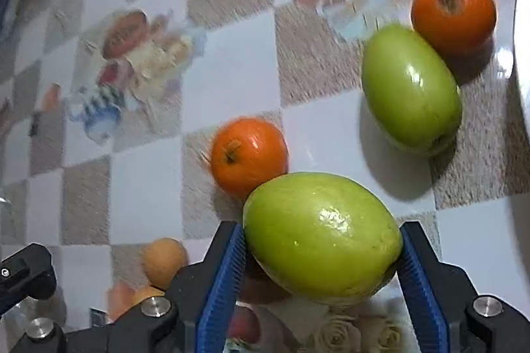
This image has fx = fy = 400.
Input: is the green oval fruit thinner than 2.8 centimeters across
Answer yes or no.
Output: no
